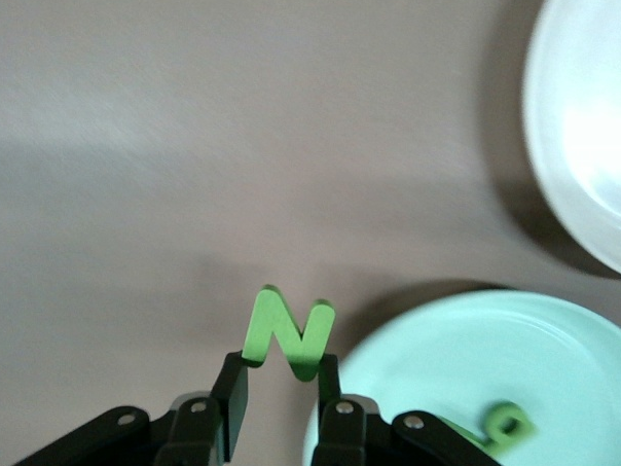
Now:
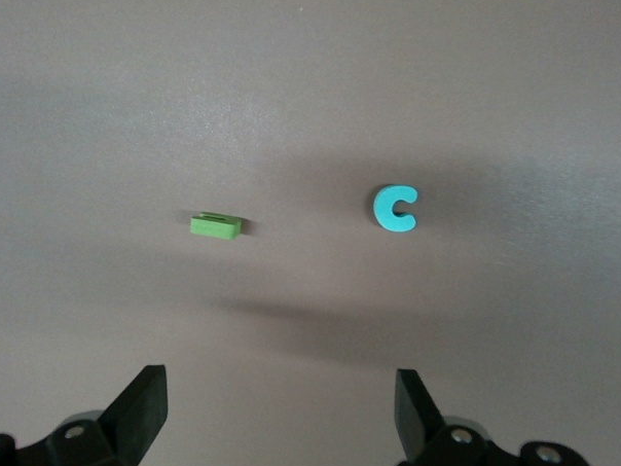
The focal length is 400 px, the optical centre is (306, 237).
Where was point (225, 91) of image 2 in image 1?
out of view
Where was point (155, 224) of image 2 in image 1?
out of view
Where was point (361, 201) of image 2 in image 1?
out of view
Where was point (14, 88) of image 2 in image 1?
out of view
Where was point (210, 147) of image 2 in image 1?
out of view
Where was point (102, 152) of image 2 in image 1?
out of view
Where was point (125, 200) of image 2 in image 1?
out of view
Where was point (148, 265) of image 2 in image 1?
out of view
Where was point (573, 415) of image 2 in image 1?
[141, 295]
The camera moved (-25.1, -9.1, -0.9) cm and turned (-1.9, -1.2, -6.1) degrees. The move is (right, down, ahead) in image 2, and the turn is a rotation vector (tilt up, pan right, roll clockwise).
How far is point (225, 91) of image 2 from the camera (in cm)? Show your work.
Match in image 1: out of view, so can't triangulate
Estimated depth ≈ 21.1 cm
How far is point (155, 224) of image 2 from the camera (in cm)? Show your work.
Match in image 1: out of view, so can't triangulate
Estimated depth ≈ 22.8 cm
